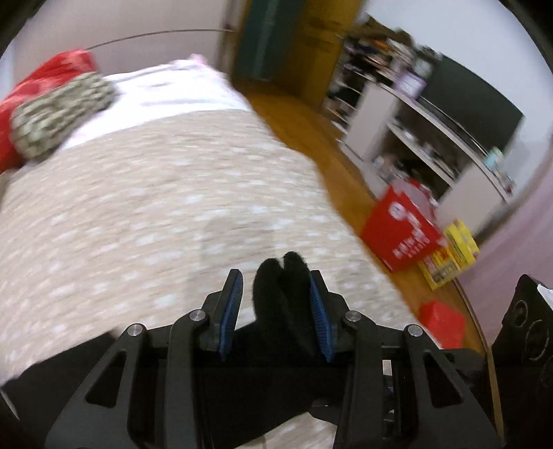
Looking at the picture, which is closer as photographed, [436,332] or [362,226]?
[436,332]

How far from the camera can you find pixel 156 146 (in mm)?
365

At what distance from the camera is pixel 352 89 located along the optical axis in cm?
159.3

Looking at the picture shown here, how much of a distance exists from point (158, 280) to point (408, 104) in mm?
1387

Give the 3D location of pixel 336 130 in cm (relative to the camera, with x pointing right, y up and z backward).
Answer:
(65.0, 98.1, -197.3)

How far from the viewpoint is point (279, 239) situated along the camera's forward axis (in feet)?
0.971

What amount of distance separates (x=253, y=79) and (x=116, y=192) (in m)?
3.140

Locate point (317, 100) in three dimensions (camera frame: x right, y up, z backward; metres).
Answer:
(0.520, 1.485, -2.166)

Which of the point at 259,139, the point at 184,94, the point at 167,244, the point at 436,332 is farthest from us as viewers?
the point at 436,332

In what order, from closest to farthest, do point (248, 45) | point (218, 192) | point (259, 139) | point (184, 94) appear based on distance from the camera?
point (218, 192)
point (259, 139)
point (184, 94)
point (248, 45)

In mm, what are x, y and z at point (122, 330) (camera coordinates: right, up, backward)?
(-171, -118, -174)

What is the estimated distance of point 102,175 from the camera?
0.290 metres

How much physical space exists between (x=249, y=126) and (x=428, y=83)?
1.515m

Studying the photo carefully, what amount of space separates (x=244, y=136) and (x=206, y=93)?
1.156ft

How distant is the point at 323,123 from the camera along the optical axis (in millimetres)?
2010

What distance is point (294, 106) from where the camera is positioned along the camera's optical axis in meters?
2.155

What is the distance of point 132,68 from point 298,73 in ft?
6.762

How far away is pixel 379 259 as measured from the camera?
1.046 meters

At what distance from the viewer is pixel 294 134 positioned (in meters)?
1.689

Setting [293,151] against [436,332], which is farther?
[436,332]

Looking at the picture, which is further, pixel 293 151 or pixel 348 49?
pixel 348 49

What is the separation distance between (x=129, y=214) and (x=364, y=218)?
1.232 meters

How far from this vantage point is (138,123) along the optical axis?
41.9 cm
